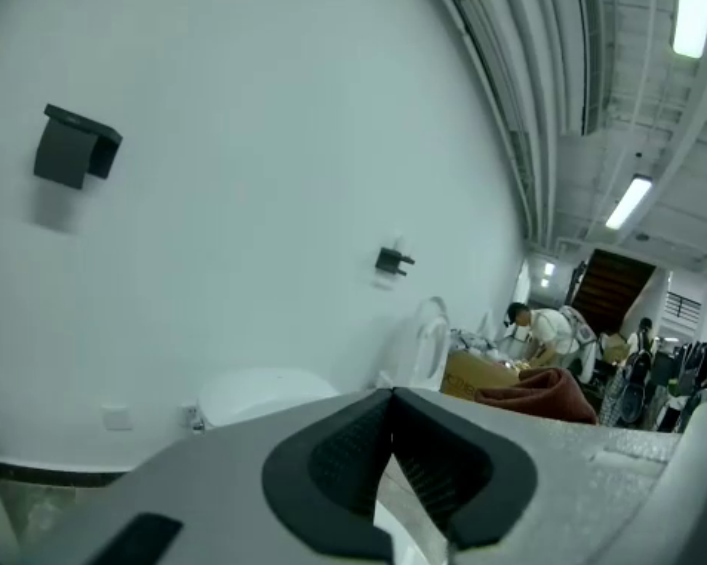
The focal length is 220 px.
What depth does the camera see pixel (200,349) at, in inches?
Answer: ~24.8 inches
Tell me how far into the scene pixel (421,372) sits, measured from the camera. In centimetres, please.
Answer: ~107.6 centimetres
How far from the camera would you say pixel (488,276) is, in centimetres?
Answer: ~225.9 centimetres
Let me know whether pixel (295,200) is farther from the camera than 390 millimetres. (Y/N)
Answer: Y
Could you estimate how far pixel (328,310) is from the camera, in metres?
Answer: ~0.919 metres
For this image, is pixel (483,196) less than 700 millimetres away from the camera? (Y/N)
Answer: N
